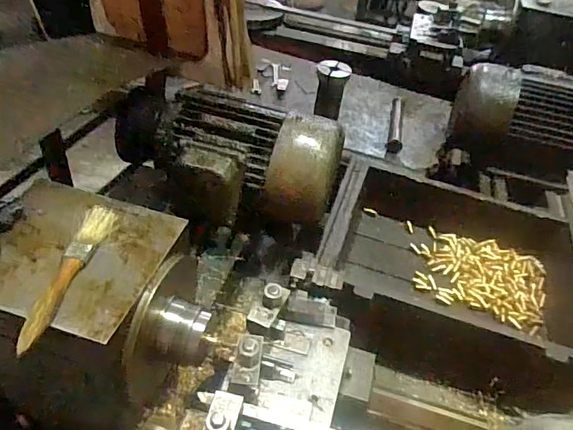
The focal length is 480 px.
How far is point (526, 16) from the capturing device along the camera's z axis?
1.121m

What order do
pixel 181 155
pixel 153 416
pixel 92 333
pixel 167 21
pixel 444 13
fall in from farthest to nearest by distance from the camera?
pixel 444 13 > pixel 167 21 > pixel 181 155 > pixel 153 416 > pixel 92 333

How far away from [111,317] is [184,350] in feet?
0.286

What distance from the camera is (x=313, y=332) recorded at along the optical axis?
52.1cm

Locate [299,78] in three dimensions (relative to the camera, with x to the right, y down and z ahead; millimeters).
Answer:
(32, -320, 1123)

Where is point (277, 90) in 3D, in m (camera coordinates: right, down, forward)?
(-0.020, -0.282, 1.084)

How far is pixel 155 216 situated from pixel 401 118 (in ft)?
2.208

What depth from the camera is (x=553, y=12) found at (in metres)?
1.096

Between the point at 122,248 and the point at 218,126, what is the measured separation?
31.7 cm

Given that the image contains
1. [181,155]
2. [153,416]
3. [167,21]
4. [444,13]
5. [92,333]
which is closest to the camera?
[92,333]

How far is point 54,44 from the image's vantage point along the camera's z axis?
75.4 cm

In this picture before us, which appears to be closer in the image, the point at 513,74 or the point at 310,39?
the point at 513,74

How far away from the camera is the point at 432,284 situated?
0.807 meters

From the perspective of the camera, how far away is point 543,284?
2.685 feet

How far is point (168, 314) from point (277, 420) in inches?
5.58

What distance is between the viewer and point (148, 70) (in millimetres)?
888

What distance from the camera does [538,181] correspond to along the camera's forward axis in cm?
92.6

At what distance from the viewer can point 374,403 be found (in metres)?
0.554

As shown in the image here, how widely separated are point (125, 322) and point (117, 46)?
0.601m

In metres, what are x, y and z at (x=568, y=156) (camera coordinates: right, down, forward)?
(0.537, -0.111, 0.908)

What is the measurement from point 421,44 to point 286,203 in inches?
25.85

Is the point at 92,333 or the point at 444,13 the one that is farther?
the point at 444,13

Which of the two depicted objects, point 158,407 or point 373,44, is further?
point 373,44
